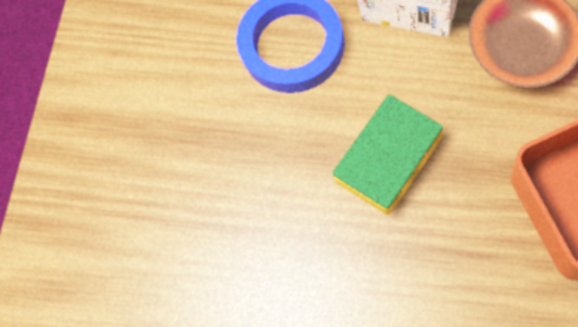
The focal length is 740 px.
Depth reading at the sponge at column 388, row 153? 705 mm
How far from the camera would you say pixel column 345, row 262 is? 710 mm
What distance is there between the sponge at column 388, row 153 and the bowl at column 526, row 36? 201 mm
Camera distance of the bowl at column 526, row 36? 746 mm
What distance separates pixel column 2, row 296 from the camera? 762 mm
